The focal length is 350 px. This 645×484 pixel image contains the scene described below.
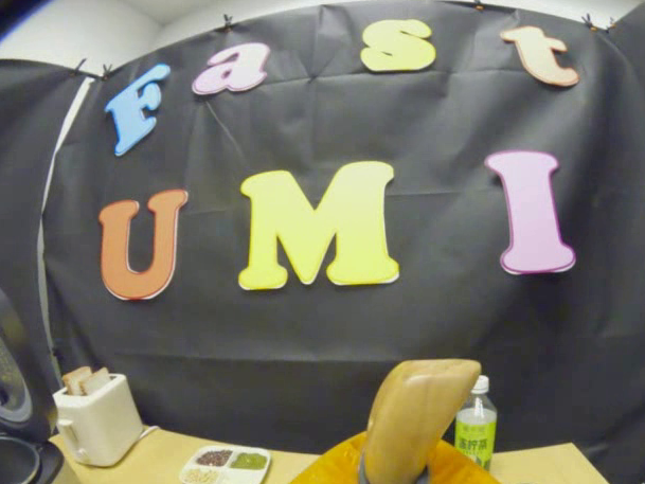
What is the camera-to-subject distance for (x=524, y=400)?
568 millimetres

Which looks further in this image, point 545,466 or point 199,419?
point 199,419

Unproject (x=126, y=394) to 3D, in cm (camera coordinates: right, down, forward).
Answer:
(-46.1, 34.7, 59.9)

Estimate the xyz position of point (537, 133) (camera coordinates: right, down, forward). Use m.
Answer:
(0.466, -0.310, 0.637)

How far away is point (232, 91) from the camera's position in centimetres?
85.3

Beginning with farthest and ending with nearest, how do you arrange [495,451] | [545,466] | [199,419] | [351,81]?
[351,81] > [199,419] > [495,451] > [545,466]

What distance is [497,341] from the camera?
23.71 inches

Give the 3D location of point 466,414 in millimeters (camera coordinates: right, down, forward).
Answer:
(200, 274, 394)

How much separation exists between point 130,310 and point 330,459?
858 mm

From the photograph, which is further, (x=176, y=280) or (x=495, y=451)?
(x=176, y=280)

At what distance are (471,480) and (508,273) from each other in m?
0.622

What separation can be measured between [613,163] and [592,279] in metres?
0.334

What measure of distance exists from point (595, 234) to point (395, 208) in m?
0.457

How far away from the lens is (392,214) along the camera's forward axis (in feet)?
2.346

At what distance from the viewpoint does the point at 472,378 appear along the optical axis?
0.087m

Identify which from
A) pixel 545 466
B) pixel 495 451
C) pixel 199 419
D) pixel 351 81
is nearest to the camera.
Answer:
pixel 545 466

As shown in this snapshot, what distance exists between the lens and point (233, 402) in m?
0.700

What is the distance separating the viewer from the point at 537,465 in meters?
0.368

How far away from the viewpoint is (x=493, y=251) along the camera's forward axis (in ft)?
2.042

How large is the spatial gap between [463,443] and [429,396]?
0.433 m

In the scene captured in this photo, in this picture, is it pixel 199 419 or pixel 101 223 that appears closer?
pixel 199 419

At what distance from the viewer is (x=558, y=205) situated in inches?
23.19

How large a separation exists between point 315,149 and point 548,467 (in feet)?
2.898
